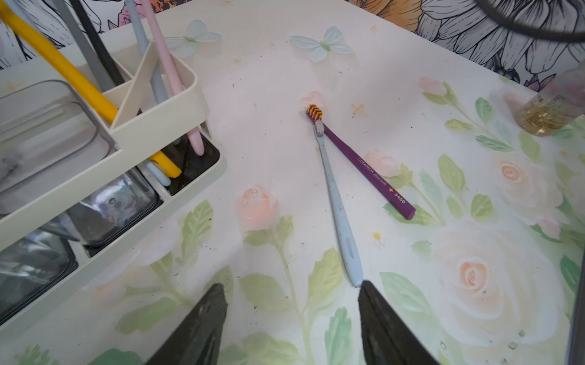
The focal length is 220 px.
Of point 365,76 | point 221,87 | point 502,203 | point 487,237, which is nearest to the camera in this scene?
point 487,237

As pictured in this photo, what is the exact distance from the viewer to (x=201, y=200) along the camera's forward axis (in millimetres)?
247

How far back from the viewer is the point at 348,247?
0.224 metres

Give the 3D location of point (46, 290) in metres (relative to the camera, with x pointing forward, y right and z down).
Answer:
(0.186, -0.198, 0.081)

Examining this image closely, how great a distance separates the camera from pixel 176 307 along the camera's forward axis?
0.655ft

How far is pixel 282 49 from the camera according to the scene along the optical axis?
38.8cm

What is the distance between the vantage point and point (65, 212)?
172 mm

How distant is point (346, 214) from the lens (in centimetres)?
24.0

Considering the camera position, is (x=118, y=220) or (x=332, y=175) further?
(x=332, y=175)

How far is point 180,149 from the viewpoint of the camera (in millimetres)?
254

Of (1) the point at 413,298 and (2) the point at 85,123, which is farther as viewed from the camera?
(1) the point at 413,298

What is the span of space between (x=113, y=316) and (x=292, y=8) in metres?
0.545

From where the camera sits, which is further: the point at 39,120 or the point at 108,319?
the point at 108,319

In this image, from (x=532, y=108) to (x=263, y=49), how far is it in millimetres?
414

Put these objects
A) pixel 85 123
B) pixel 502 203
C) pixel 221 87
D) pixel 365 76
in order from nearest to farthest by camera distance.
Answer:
pixel 85 123
pixel 502 203
pixel 221 87
pixel 365 76

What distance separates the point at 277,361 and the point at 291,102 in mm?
283

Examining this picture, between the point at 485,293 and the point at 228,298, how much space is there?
0.786 ft

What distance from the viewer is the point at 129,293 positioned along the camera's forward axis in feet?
0.665

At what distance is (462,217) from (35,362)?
40.3 cm

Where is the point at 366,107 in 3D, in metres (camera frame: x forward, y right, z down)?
(0.329, 0.110, -0.105)

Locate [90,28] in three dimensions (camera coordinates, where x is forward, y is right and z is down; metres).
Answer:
(0.157, -0.146, -0.105)

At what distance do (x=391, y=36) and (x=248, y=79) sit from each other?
303mm

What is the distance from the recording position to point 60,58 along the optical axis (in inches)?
4.77
